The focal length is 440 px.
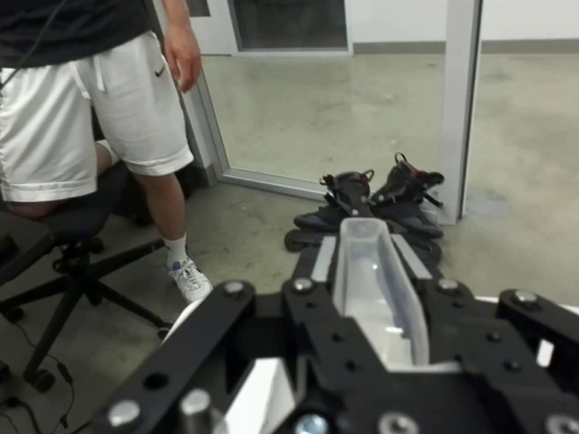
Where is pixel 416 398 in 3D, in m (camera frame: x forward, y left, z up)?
(0.080, -0.023, -0.033)

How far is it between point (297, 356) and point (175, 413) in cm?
3.7

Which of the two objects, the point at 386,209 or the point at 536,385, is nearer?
the point at 536,385

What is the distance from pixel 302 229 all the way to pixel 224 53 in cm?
276.3

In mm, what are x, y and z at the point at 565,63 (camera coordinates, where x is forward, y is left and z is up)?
(2541, -1552, 865)

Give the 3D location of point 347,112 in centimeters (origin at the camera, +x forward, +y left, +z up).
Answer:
(264.3, -34.1, 62.3)

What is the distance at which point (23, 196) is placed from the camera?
99.9 cm

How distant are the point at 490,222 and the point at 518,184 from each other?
27.6cm

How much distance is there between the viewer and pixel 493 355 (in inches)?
3.63

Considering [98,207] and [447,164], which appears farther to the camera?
[447,164]

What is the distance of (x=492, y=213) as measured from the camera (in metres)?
1.672

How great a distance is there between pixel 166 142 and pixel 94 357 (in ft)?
2.754

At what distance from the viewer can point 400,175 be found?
5.425 feet

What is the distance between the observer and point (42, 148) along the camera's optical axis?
0.976m

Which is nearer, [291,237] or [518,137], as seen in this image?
[291,237]

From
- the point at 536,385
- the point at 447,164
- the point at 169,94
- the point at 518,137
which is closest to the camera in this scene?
the point at 536,385

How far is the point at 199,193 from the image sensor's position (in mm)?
2130

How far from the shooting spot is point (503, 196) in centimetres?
173.7

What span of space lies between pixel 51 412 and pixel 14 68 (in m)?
1.034

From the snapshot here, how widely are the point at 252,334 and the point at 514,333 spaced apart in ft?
0.194

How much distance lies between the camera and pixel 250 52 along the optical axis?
3.912m

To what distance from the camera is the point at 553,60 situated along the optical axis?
2.595 metres

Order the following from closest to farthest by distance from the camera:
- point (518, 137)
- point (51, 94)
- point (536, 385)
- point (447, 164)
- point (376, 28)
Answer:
point (536, 385) → point (51, 94) → point (447, 164) → point (518, 137) → point (376, 28)
